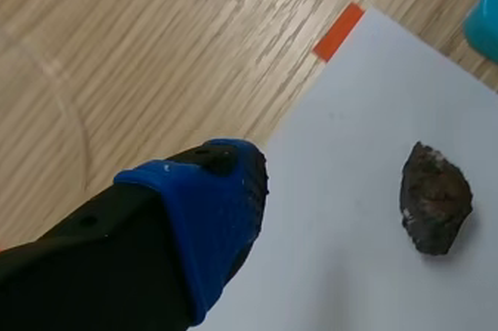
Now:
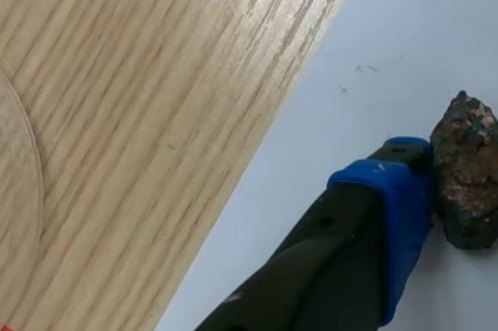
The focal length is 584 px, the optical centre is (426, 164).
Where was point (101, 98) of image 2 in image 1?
[138, 117]
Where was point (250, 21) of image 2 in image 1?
[255, 73]
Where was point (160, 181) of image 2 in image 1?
hidden
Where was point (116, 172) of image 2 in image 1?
hidden
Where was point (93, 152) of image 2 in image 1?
[127, 157]
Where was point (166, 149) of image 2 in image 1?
hidden
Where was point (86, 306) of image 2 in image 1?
hidden
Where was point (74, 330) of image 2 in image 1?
hidden
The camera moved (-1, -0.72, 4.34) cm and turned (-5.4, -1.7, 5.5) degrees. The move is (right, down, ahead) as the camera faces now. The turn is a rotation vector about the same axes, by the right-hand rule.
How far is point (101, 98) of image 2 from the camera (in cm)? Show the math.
In image 1: (138, 117)
Lens distortion: small
Without the rotation = (138, 117) rotated by (5.4, 1.7, -5.5) degrees = (151, 89)
Shift in x = 151 − 101 = 50 px
Pixels from centre = 151 − 426 = -275 px
Depth = (focal length × move right − pixels from centre × move ahead) ÷ shift = (584 × (-1) − (-275) × 4.34) ÷ 50 = (-584 − (-1193.5)) ÷ 50 = 609.5 ÷ 50 = 12.2 cm
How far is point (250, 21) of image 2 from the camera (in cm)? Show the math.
In image 1: (255, 73)
Lens distortion: small
Without the rotation = (255, 73) rotated by (5.4, 1.7, -5.5) degrees = (260, 33)
Shift in y = 33 − 21 = 12 px
Pixels from centre = 33 − 164 = -131 px
Depth = (focal length × move down − pixels from centre × move ahead) ÷ shift = (584 × (-0.72) − (-131) × 4.34) ÷ 12 = (-420.48 − (-568.54)) ÷ 12 = 148.06 ÷ 12 = 12.3 cm
